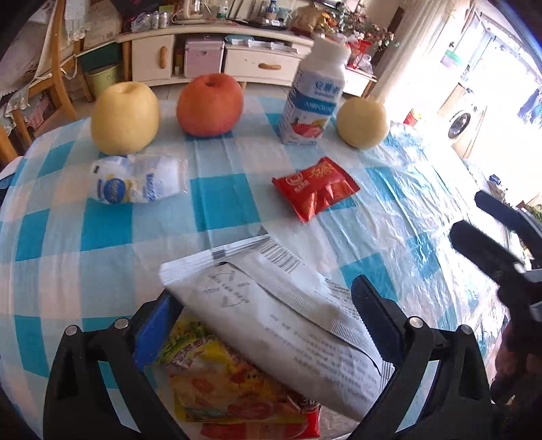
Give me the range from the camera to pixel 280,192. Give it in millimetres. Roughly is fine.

190

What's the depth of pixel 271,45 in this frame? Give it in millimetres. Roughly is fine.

930

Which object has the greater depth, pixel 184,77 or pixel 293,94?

pixel 184,77

